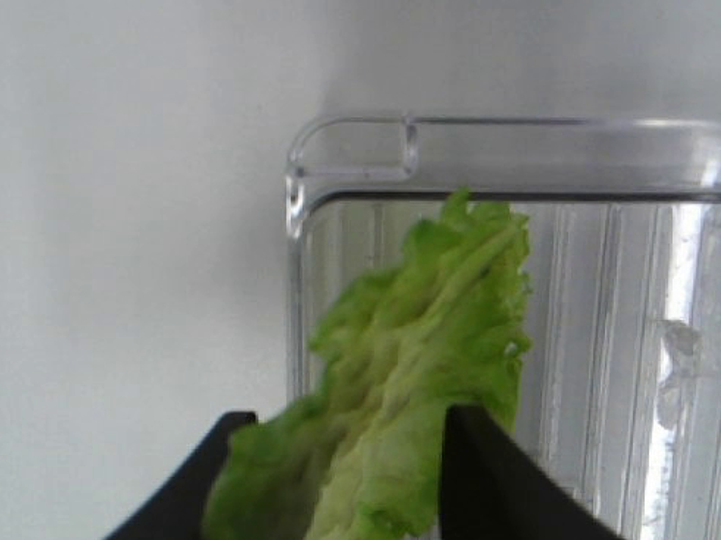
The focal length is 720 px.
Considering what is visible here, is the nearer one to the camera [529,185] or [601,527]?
[601,527]

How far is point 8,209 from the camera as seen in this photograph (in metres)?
0.164

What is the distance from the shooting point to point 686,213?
17.1cm

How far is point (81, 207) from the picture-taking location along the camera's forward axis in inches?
6.49

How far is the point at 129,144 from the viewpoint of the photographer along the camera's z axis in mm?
162

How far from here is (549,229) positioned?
0.171 meters

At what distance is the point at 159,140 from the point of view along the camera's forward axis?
16.2cm

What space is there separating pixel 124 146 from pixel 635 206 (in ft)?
0.386

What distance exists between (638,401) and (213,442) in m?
0.120

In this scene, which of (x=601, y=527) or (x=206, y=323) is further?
(x=206, y=323)

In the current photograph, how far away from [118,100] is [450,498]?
0.110 meters

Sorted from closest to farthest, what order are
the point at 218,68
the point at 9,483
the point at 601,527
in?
the point at 601,527, the point at 218,68, the point at 9,483

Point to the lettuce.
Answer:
(381, 420)

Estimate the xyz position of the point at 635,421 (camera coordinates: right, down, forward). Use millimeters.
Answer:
(68, 38, 183)

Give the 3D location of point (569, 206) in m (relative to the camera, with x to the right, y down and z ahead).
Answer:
(0.048, -0.015, 0.170)

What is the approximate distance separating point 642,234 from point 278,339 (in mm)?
90

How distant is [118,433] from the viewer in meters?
0.178

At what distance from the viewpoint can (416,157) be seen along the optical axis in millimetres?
166
